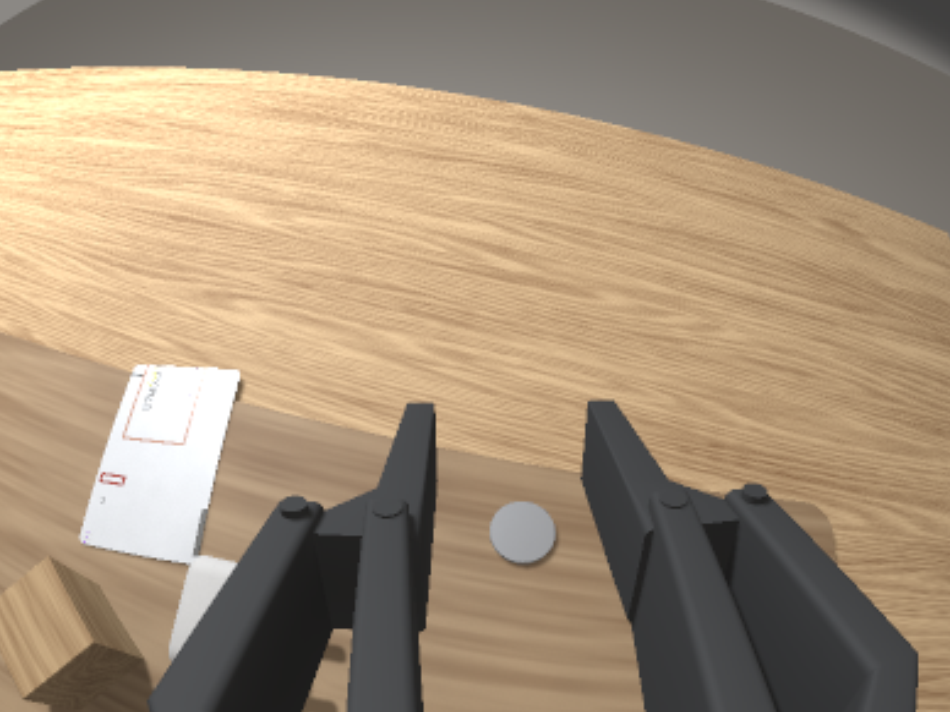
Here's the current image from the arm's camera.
1. What's the lateral misalignment of the card relative to the jaws?
[a] 5.1 inches to the left
[b] 5.1 inches to the right
a
2. State the gripper-frame displacement from the fingertips to the cube.
[a] 5.2 inches to the left; 2.4 inches up; 1.1 inches back
[b] 5.2 inches to the right; 2.4 inches up; 1.1 inches back
[c] 5.2 inches to the right; 2.4 inches down; 1.1 inches back
[d] 5.2 inches to the left; 2.4 inches down; 1.1 inches back
d
3. does the gripper's pointing line pass within 1.1 inches of the coin
[a] Yes
[b] No
b
4. The spot at pixel (x=471, y=248) — how much sideways and how much up or down to line up?
0.3 inches to the left; 0.7 inches up
5. Given the gripper's current pointing direction, how far ahead of the fingertips is the card?
[a] 2.3 inches
[b] 1.2 inches
a
